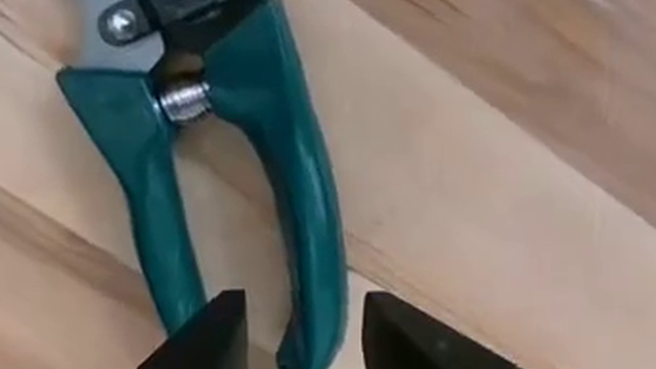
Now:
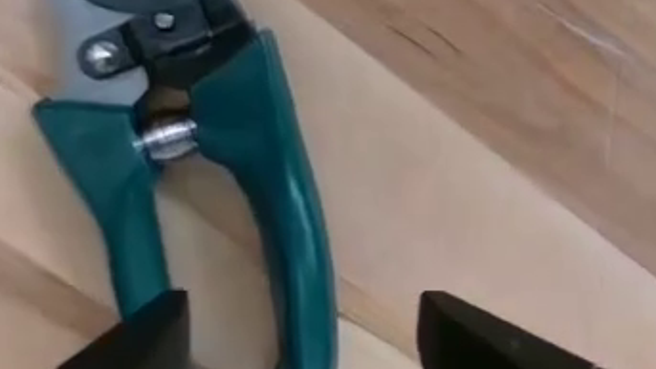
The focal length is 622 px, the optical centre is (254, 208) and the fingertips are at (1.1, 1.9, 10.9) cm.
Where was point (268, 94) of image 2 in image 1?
[278, 59]
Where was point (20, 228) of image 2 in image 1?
[47, 192]
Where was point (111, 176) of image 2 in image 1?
[132, 141]
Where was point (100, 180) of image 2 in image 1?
[122, 145]
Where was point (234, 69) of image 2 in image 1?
[244, 34]
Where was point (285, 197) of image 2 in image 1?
[297, 162]
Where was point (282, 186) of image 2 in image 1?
[293, 152]
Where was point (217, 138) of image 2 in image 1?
[229, 99]
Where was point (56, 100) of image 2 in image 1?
[77, 68]
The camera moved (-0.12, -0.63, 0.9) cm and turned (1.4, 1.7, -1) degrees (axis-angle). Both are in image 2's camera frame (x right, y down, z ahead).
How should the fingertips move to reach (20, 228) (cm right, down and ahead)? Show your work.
In image 1: (47, 192)
Lens distortion: small
With the camera's turn undone = (47, 192) rotated by (-1.4, -1.7, 1) degrees = (27, 203)
Disparity in y = 203 − 228 = -25 px
Pixels from centre = 203 − 208 = -5 px
Depth = (focal length × move down − pixels from centre × move ahead) / disparity = (622 × (-0.63) − (-5) × 0.9) / (-25) = (-391.86 − (-4.5)) / (-25) = -387.36 / (-25) = 15.5 cm
Right of the camera = (x − centre x) × depth / focal length = (20 − 254) × 15.5 / 622 = -5.8 cm
Down from the camera = (y − centre y) × depth / focal length = (228 − 208) × 15.5 / 622 = 0.5 cm
From the fingertips = (right, down, depth) − fingertips = (-5.8, 0.5, 15.5) − (1.1, 1.9, 10.9) = (-6.9, -1.4, 4.6) cm
Would closing now pinch that exact spot? no
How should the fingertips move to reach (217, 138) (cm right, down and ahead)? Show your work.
In image 1: (229, 99)
Lens distortion: small
With the camera's turn undone = (229, 99) rotated by (-1.4, -1.7, 1) degrees = (212, 114)
Disparity in y = 114 − 138 = -24 px
Pixels from centre = 114 − 208 = -94 px
Depth = (focal length × move down − pixels from centre × move ahead) / disparity = (622 × (-0.63) − (-94) × 0.9) / (-24) = (-391.86 − (-84.6)) / (-24) = -307.26 / (-24) = 12.8 cm
Right of the camera = (x − centre x) × depth / focal length = (217 − 254) × 12.8 / 622 = -0.8 cm
Down from the camera = (y − centre y) × depth / focal length = (138 − 208) × 12.8 / 622 = -1.4 cm
From the fingertips = (right, down, depth) − fingertips = (-0.8, -1.4, 12.8) − (1.1, 1.9, 10.9) = (-1.9, -3.3, 1.9) cm
Would closing now pinch that exact spot? no
